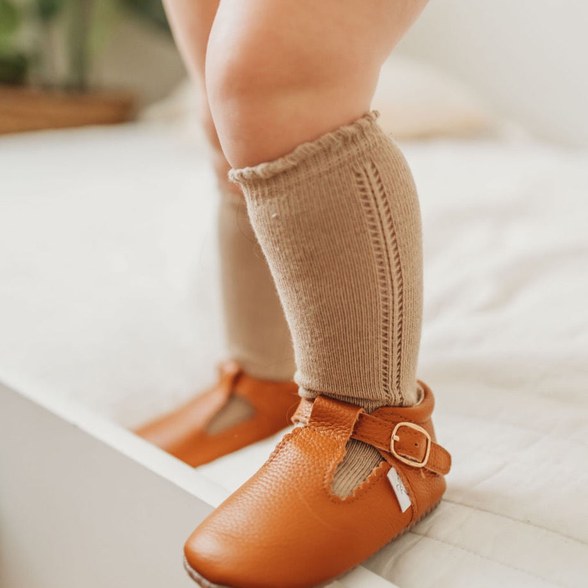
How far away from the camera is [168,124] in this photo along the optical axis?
211 cm

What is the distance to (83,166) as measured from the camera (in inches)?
58.4

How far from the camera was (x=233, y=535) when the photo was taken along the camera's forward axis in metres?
0.40

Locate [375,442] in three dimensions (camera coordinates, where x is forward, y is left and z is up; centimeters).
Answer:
(45, -5, -10)

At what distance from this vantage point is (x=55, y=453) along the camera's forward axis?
619mm

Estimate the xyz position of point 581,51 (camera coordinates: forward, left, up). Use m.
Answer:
(1.85, -0.77, 0.65)

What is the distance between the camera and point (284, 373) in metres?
0.67

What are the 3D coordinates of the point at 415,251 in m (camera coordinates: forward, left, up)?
(0.45, -0.08, 0.03)

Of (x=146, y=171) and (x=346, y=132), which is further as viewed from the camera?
(x=146, y=171)

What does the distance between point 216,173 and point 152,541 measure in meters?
0.37

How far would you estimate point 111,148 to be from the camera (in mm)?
1703

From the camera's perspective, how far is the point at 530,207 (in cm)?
107

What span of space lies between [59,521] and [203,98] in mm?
437

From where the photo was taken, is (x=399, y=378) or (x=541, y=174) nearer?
(x=399, y=378)

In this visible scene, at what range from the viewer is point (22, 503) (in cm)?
69

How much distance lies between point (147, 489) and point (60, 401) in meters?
0.14

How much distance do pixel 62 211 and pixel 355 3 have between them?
899 millimetres

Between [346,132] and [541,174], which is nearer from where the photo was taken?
[346,132]

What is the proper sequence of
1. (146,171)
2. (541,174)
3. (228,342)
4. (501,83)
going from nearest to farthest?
1. (228,342)
2. (541,174)
3. (146,171)
4. (501,83)

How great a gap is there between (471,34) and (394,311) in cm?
183

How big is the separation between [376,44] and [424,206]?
0.61 metres

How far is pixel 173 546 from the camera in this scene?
0.52 metres

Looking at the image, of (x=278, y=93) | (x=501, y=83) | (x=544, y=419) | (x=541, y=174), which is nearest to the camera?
(x=278, y=93)
